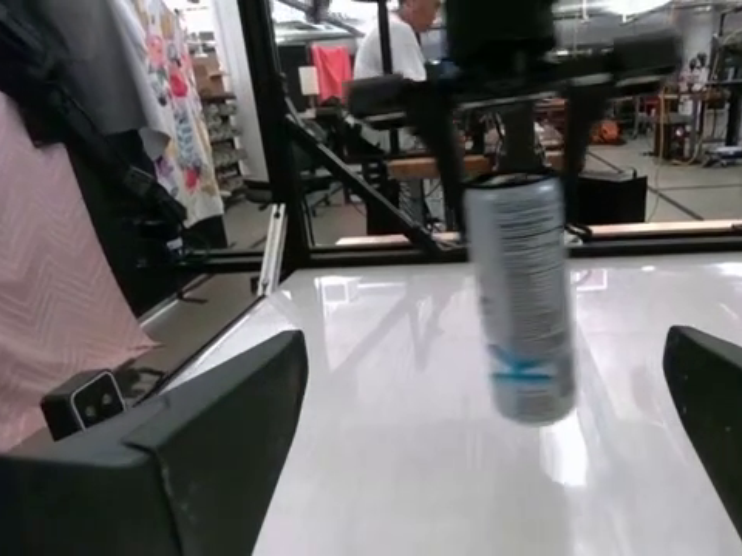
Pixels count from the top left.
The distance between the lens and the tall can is 11.1 in.
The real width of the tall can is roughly 2.1 in.
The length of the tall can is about 6.3 in.
